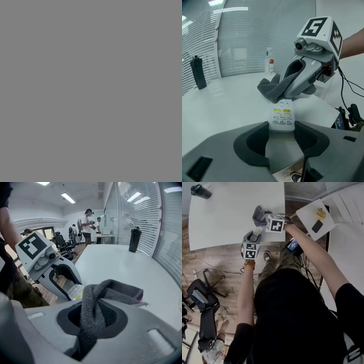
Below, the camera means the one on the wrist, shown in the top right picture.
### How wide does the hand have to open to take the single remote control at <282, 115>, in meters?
Approximately 0.043 m.

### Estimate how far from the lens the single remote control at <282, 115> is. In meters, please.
Approximately 0.105 m.

